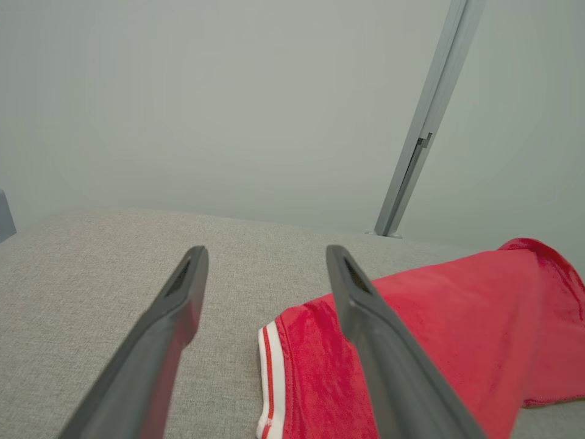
distant one of the surface at [473, 315], the surface at [311, 122]: The surface at [311, 122]
the surface at [13, 309] vs the surface at [478, 278] nearer: The surface at [13, 309]
the surface at [559, 225] rearward offset from the wall seen at [189, 92]: 224 mm
nearest to cam (the surface at [574, 183]|the surface at [531, 36]): The surface at [531, 36]
